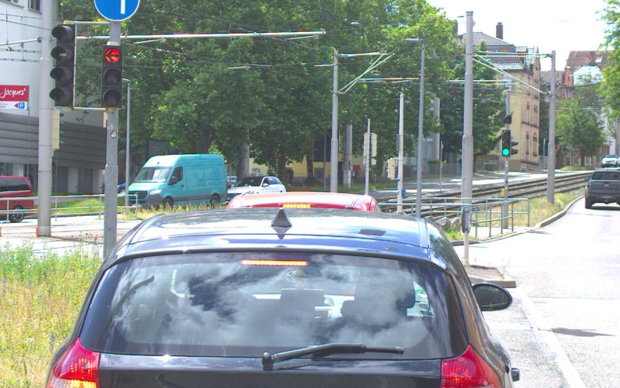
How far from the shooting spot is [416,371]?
4.51 meters

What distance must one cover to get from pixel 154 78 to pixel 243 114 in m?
5.01

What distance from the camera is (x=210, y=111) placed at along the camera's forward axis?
2777 inches

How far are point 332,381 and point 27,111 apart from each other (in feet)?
224

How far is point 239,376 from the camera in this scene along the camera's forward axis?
4.32m

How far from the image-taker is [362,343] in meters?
4.99

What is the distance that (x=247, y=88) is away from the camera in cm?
7159

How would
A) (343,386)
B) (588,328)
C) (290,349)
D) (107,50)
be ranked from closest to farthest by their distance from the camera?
(343,386)
(290,349)
(588,328)
(107,50)

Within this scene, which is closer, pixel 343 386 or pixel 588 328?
pixel 343 386

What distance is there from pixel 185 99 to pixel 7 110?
835 centimetres

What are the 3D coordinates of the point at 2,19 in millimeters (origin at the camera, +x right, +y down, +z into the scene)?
(-14146, -7943, 68444)

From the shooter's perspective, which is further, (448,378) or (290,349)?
(290,349)

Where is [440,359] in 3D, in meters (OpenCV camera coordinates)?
(0.39, 0.48, 4.42)

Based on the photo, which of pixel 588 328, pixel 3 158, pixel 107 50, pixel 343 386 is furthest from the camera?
pixel 107 50

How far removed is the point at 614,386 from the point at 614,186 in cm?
5889

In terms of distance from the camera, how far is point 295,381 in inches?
169

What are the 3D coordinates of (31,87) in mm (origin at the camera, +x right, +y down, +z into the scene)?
(-12834, -4885, 68666)

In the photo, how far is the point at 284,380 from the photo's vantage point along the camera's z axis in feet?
14.1

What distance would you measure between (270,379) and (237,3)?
69.4 metres

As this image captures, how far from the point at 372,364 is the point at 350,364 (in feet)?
0.23

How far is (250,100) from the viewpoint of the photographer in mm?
72935

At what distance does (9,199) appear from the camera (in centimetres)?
4896

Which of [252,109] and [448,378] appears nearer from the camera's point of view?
[448,378]
